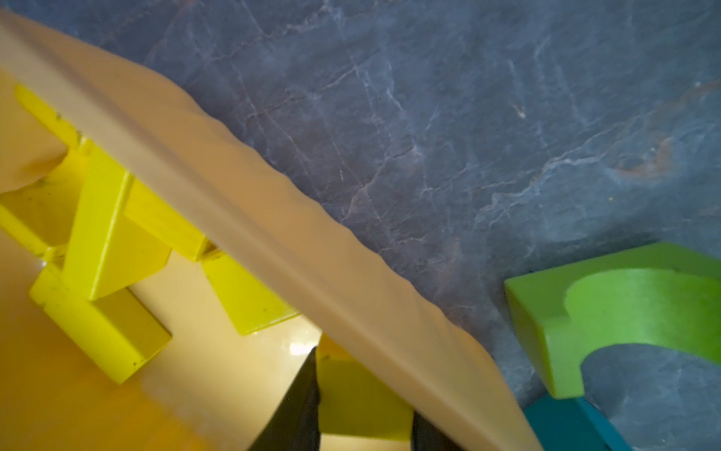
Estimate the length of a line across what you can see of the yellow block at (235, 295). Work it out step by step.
Physical size: about 2.8 cm
Edges: (204, 270), (271, 324)
Apparent size = sqrt((271 - 204)^2 + (324 - 270)^2) = 86 px
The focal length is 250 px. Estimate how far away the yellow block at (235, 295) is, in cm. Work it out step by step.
Distance = focal length * physical size / apparent size = 250 * 2.8 / 86 = 8.1 cm
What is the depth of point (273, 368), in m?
0.13
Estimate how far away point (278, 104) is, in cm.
10.1
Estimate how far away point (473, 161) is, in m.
0.10
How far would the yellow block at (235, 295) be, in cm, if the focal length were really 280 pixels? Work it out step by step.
Distance = focal length * physical size / apparent size = 280 * 2.8 / 86 = 9.1 cm
